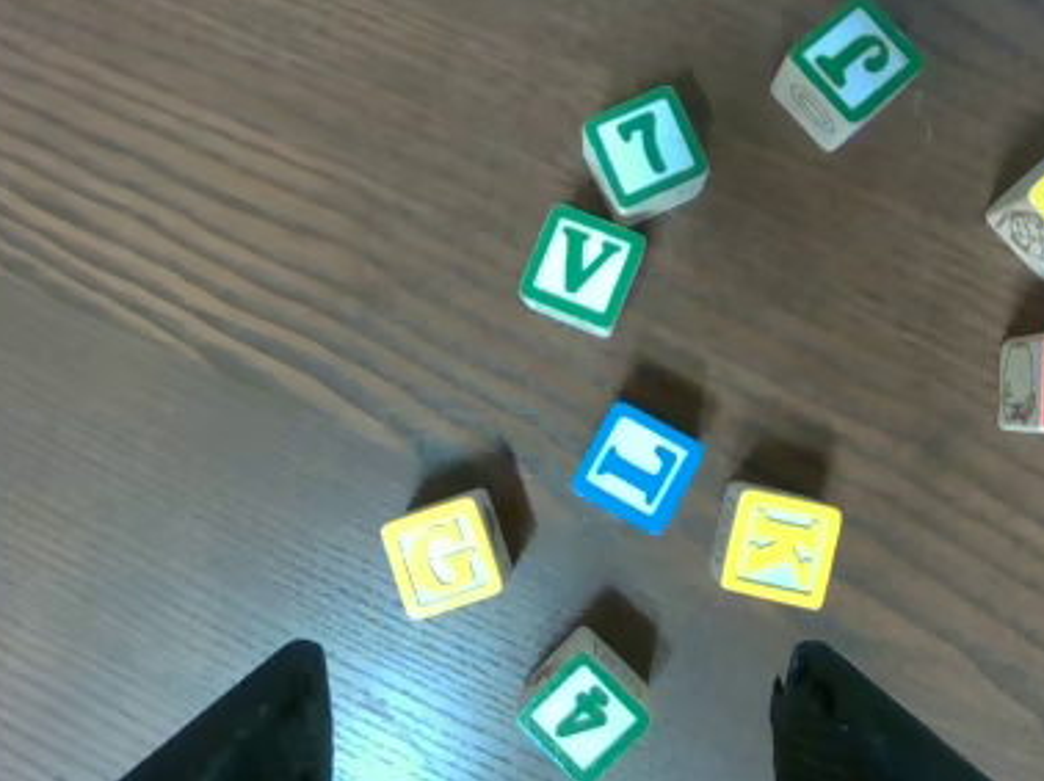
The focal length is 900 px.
### Going to the yellow block near (443,539) after the blue block near (639,467), would the gripper head right or left?
left

### If you cut the photo vertically between the blue block near (639,467) and the yellow block near (443,539), would the yellow block near (443,539) be on the right-hand piece?
no

